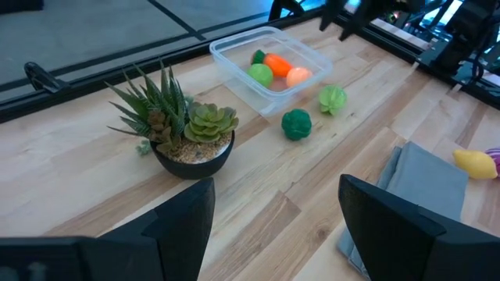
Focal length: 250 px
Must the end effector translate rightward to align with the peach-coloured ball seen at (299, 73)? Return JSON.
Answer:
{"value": true}
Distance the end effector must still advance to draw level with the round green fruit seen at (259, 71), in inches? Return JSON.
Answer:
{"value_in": 14.8}
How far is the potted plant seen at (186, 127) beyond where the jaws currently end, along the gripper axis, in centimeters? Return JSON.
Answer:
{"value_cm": 18.3}
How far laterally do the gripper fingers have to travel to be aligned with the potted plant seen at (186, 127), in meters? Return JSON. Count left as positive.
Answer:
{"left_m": 0.087}
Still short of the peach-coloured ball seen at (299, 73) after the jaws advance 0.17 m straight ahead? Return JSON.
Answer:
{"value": true}
